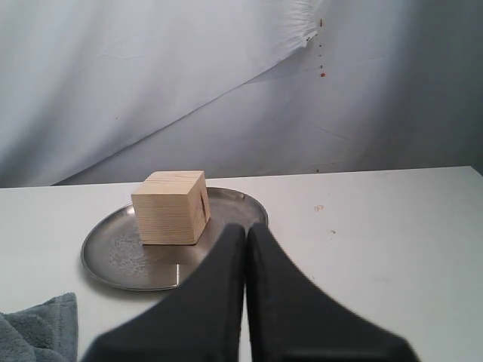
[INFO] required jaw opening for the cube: 11.2 cm
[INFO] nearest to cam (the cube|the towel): the towel
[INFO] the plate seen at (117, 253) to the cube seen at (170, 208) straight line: 9.8 cm
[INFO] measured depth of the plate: 50.7 cm
